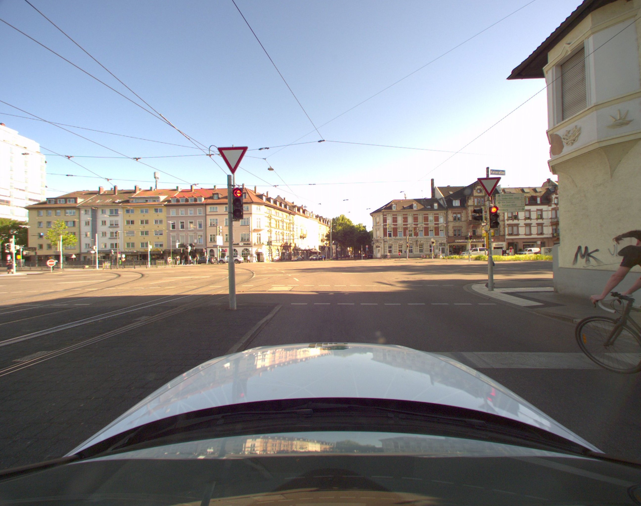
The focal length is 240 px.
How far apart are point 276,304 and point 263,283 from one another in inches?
192

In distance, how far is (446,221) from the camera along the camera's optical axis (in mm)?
57298

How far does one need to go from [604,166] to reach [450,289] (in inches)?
214

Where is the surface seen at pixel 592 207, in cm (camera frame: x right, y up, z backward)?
(735, 119, -658)

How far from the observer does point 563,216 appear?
7.41 metres

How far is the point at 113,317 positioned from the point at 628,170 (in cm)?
1275

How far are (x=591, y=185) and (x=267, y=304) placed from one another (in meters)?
9.60

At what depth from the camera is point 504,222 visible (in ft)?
187

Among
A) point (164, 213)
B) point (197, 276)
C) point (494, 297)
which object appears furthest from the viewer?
point (164, 213)

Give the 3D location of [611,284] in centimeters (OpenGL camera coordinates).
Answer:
(340, -39, -285)

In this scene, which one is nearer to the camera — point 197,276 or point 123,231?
point 197,276

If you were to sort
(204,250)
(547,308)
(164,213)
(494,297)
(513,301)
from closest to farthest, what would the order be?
1. (547,308)
2. (513,301)
3. (494,297)
4. (204,250)
5. (164,213)

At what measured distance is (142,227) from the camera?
5849 centimetres

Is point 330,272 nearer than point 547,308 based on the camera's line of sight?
No

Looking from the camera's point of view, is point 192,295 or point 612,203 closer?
point 612,203

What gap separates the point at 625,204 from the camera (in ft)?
19.2

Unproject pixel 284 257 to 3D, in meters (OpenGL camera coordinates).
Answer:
(-11.84, -1.78, -69.98)

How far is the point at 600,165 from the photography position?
20.6ft

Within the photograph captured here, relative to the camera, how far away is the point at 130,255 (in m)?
58.6

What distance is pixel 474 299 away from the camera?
7.57m

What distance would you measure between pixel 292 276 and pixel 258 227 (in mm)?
46855

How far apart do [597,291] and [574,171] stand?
6.11 metres

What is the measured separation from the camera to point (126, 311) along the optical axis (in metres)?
6.08
